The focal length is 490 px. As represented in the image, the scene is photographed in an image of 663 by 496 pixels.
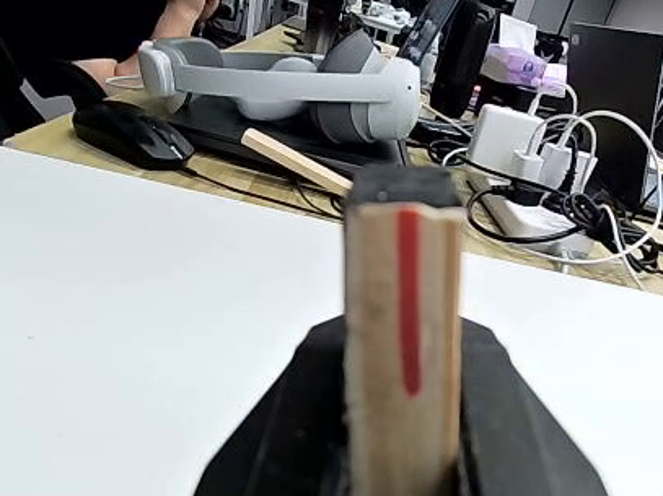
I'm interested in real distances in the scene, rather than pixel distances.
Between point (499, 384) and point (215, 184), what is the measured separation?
17.88 inches

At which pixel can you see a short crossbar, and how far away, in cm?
[401, 365], 5.5 cm

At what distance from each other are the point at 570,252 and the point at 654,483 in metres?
0.305

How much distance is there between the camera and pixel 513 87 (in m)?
1.128

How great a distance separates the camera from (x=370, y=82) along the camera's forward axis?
54.1 cm

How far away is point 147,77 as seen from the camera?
583mm

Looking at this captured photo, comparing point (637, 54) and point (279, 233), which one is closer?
point (279, 233)

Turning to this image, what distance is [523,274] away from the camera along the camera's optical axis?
1.427ft

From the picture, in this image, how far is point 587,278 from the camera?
1.571ft

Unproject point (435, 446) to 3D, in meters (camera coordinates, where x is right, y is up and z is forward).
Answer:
(0.012, -0.024, 0.055)

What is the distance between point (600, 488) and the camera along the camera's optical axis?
5.0cm

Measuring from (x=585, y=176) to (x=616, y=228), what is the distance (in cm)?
9.8

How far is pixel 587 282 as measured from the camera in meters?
0.451

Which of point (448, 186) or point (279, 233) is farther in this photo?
point (279, 233)

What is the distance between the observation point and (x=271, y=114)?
1.939 ft

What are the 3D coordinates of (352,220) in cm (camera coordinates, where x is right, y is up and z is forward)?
(0.2, 0.3, 5.5)

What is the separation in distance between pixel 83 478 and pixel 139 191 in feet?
0.910

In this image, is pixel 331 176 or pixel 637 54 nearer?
pixel 331 176
